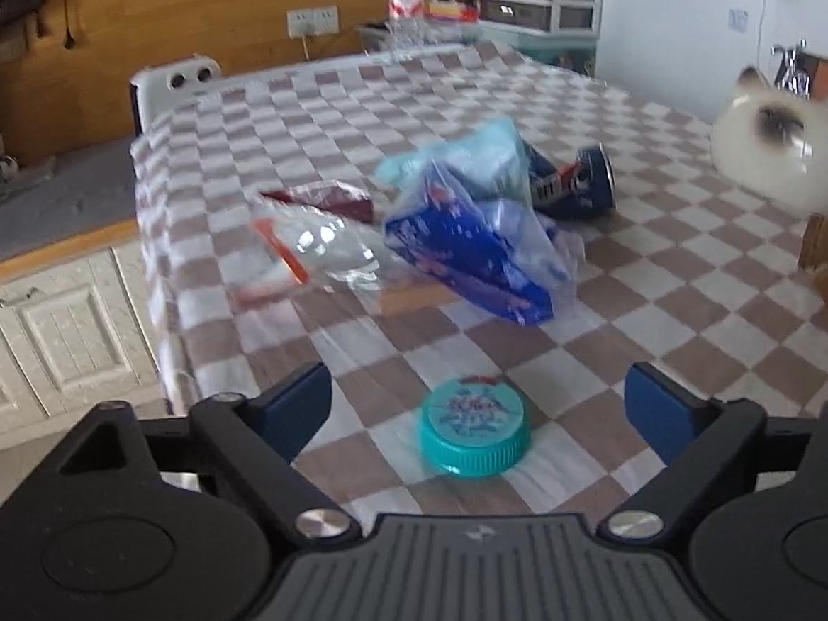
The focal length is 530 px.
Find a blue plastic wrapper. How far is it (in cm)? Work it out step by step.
Position in the image: (505, 259)
Edge pixels: (458, 294), (515, 200)
Apparent size = √((515 - 458)² + (294 - 200)²) = 110 px
True size ≈ 6.1 cm
Depth = focal length × true size / apparent size = 530 × 6.1 / 110 = 29.4 cm
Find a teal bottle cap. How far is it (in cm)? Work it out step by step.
Position in the image: (473, 422)
Edge pixels: (420, 427), (529, 427)
Apparent size = 529 - 420 = 109 px
True size ≈ 4.6 cm
Depth = focal length × true size / apparent size = 530 × 4.6 / 109 = 22.4 cm
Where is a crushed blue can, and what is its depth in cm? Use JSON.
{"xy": [580, 188], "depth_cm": 39.0}
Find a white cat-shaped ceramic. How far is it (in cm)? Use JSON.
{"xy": [792, 149], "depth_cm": 43.4}
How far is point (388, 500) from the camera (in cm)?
19.3
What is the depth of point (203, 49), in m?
1.351
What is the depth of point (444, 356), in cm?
27.4
